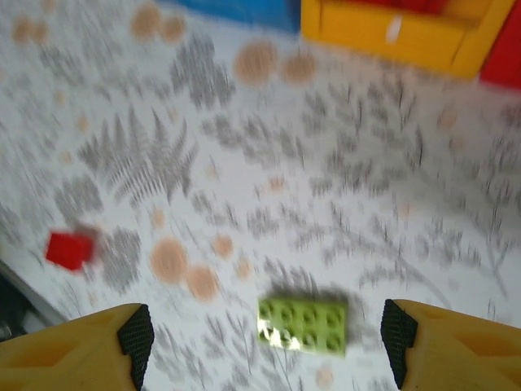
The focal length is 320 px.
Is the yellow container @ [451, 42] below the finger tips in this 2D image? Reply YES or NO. NO.
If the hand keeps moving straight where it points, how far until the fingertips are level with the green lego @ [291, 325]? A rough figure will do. Looks like 0.09 m.
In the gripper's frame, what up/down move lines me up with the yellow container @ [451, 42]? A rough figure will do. The gripper should go 0.07 m up.
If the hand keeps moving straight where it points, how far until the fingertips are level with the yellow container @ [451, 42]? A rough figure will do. Looks like 0.14 m.
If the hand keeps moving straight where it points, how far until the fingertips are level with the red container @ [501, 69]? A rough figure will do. Looks like 0.12 m.
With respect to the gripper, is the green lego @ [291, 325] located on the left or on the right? Right, I think.
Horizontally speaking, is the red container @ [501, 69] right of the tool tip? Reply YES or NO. YES
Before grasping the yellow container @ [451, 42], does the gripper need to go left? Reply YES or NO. NO
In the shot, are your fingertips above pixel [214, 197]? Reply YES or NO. NO.
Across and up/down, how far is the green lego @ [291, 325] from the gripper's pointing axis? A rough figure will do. The in-plane displacement from the gripper axis to the green lego @ [291, 325] amounts to 0.02 m right and 0.10 m down.
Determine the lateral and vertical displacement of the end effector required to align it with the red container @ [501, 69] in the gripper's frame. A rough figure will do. Move the gripper 0.13 m right and 0.06 m up.
